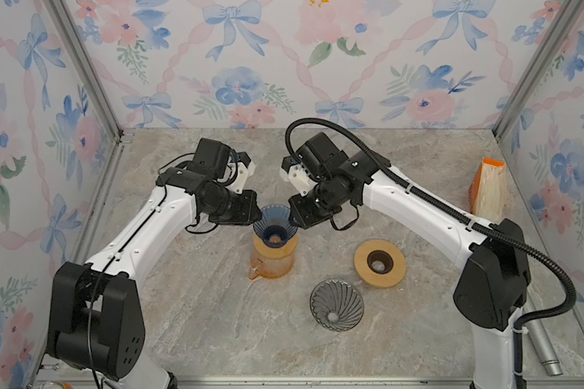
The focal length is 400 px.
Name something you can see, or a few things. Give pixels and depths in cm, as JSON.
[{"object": "blue ribbed dripper", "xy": [274, 229], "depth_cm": 89.8}, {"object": "grey ribbed glass dripper", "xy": [336, 305], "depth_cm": 85.7}, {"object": "silver microphone", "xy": [553, 368], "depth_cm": 79.5}, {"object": "orange glass carafe", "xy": [267, 263], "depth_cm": 93.8}, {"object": "orange coffee filter pack", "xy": [488, 184], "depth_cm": 98.0}]
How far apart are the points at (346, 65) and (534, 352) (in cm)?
79.4
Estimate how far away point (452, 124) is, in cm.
126.5
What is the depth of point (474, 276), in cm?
49.8
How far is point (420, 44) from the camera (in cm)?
104.7
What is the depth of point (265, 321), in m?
0.870
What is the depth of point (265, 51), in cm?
106.5
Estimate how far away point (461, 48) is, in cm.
105.2
